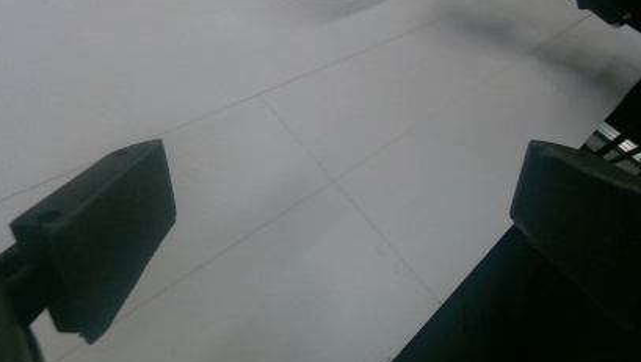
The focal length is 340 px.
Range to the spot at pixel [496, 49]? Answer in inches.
Its depth is about 15 in.
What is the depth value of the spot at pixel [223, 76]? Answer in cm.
Around 27 cm.
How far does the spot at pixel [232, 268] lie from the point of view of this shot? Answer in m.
The spot at pixel [232, 268] sits about 0.19 m away.
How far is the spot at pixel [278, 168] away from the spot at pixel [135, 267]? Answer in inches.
Best guess: 7 in.
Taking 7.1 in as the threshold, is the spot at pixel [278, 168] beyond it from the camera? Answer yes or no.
Yes.
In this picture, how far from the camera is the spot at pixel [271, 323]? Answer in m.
About 0.18 m.
